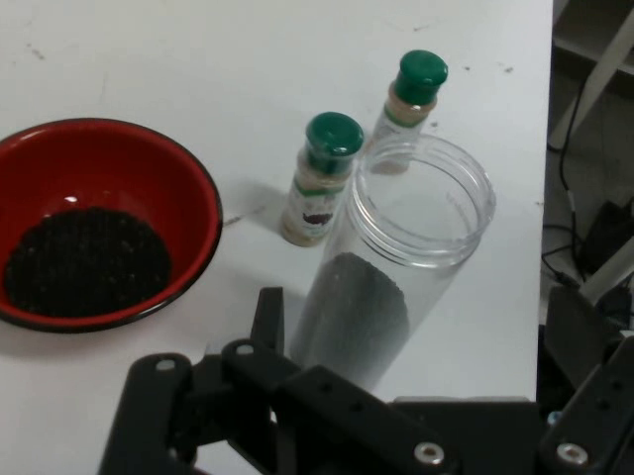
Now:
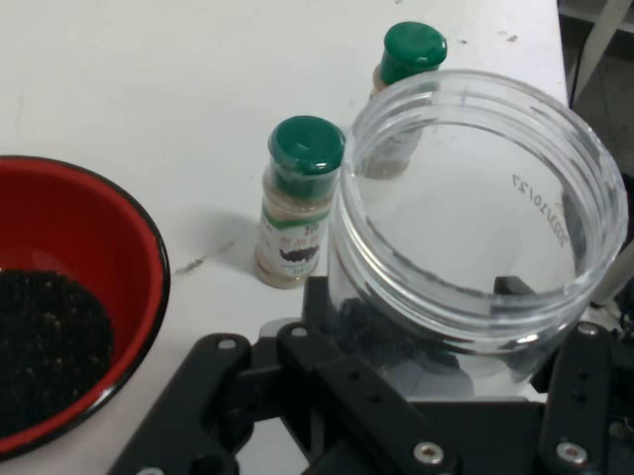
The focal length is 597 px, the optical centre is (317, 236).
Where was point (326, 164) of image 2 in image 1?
[347, 149]
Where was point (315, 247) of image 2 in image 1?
[330, 215]
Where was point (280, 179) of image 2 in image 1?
[311, 157]
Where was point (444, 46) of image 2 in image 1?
[445, 71]
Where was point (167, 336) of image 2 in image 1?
[214, 270]
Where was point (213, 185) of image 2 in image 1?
[252, 162]
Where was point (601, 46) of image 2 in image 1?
[601, 83]
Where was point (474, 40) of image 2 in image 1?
[475, 67]
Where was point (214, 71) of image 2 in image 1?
[259, 71]
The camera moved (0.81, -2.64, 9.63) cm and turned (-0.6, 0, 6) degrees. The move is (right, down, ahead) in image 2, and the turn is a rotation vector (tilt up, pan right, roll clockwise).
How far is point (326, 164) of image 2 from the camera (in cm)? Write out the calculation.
Same point in image 1: (347, 149)
Lens distortion: small
Corrected for the turn = (347, 149) rotated by (0.6, 0, -6) degrees = (337, 140)
Shift in y = 140 - 164 = -24 px
Pixels from centre = 140 - 236 = -96 px
Depth = (focal length * move down - pixels from centre * move ahead) / shift = (597 * (-2.64) - (-96) * 9.63) / (-24) = (-1576.08 - (-924.48)) / (-24) = -651.6 / (-24) = 27.2 cm
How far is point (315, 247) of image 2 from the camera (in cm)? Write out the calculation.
Same point in image 1: (330, 215)
Lens distortion: small
Corrected for the turn = (330, 215) rotated by (0.6, 0, -6) degrees = (327, 208)
Shift in y = 208 - 247 = -39 px
Pixels from centre = 208 - 236 = -28 px
Depth = (focal length * move down - pixels from centre * move ahead) / shift = (597 * (-2.64) - (-28) * 9.63) / (-39) = (-1576.08 - (-269.64)) / (-39) = -1306.44 / (-39) = 33.5 cm
